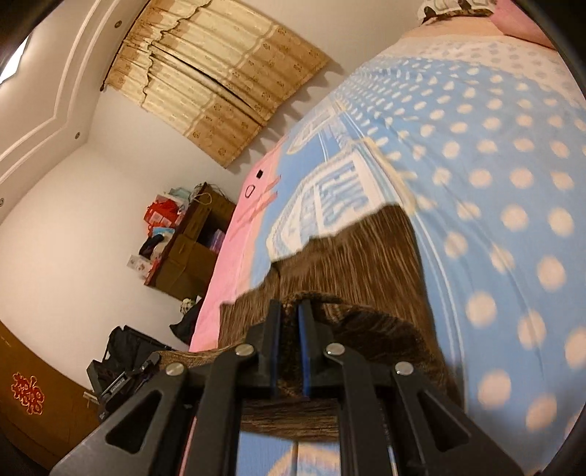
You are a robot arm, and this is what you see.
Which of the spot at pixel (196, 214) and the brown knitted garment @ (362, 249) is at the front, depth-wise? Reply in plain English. Between the brown knitted garment @ (362, 249) and the spot at pixel (196, 214), the nearer to the camera turns out to be the brown knitted garment @ (362, 249).
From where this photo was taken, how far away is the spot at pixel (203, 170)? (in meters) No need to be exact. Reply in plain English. The photo places the spot at pixel (203, 170) at a depth of 2.17m.
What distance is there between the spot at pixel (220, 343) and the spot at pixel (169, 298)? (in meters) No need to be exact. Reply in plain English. The straight-line distance between the spot at pixel (220, 343) and the spot at pixel (169, 298) is 1.82m.
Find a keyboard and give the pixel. I can't find the keyboard in this picture.
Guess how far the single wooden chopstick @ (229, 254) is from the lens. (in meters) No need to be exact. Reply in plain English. This image doesn't seem to have a single wooden chopstick in it.
